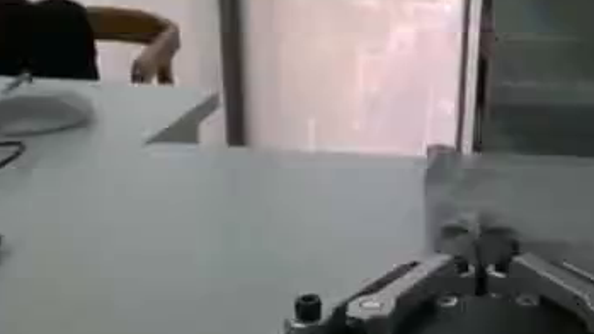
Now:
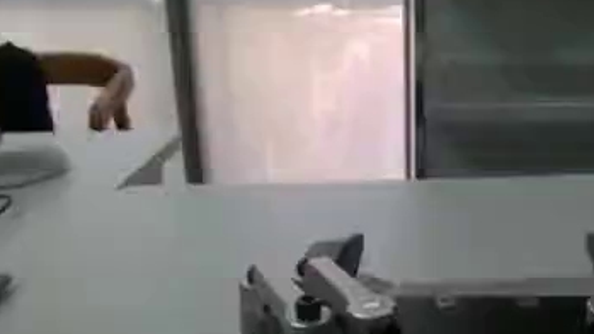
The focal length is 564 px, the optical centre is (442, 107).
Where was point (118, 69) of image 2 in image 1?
[163, 27]
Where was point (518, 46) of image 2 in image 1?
[586, 27]
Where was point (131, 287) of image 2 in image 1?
[141, 262]
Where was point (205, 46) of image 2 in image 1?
[254, 10]
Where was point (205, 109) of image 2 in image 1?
[251, 76]
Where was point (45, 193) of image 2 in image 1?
[62, 143]
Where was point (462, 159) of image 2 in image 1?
[516, 145]
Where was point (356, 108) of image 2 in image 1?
[406, 84]
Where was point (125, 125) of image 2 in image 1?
[166, 82]
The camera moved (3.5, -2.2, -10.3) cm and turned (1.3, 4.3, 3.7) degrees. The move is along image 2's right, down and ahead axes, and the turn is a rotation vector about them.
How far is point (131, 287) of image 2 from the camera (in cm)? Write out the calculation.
Match in image 1: (141, 262)
Lens distortion: small
With the camera's turn undone = (141, 262) rotated by (-1.3, -4.3, -3.7) degrees = (94, 305)
Parallax in x = 94 - 131 = -37 px
Pixels from centre = 94 - 442 = -348 px
Depth = (focal length · move right - pixels from centre · move ahead) / parallax = (564 · 3.5 - (-348) · (-10.3)) / (-37) = (1974 - 3584.4) / (-37) = -1610.4 / (-37) = 43.5 cm
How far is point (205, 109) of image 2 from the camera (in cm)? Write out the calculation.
Match in image 1: (251, 76)
Lens distortion: small
With the camera's turn undone = (251, 76) rotated by (-1.3, -4.3, -3.7) degrees = (201, 102)
Parallax in y = 102 - 109 = -7 px, too small to triangulate
Depth ≈ 176.6 cm
